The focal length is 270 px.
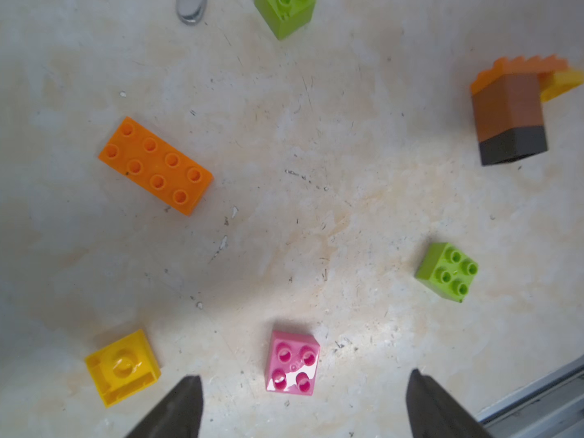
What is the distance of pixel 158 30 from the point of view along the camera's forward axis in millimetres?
191

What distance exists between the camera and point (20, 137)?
6.85 inches

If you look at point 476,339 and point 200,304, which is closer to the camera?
point 200,304

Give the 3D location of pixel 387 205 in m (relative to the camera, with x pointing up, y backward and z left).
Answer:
(0.009, -0.210, -0.074)

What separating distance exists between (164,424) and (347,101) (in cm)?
20.7

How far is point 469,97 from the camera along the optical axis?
0.743 ft

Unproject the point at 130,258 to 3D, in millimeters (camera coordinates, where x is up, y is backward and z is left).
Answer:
(-24, -179, 104)

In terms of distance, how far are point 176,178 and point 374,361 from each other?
7.28 inches

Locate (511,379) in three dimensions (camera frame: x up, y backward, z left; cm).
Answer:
(-12.4, -21.8, -18.2)

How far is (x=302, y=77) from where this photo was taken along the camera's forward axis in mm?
205

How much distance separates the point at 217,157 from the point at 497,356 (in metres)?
0.264

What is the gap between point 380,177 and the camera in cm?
21.0

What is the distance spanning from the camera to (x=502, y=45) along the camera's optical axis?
0.772 ft

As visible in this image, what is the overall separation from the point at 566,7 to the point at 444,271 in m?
0.265

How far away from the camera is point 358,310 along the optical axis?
201mm

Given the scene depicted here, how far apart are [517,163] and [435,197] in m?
0.084

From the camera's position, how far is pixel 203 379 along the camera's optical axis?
0.182 metres

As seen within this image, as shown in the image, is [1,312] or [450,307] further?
[450,307]

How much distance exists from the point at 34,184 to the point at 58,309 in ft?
0.242

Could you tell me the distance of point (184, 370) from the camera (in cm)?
18.0
